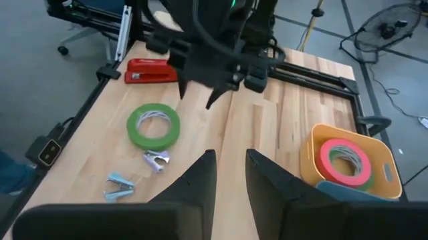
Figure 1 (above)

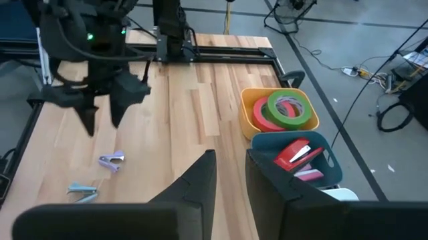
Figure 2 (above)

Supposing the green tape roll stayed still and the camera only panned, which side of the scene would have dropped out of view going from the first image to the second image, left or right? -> right
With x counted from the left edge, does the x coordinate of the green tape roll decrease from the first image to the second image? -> no
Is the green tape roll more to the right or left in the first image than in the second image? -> left
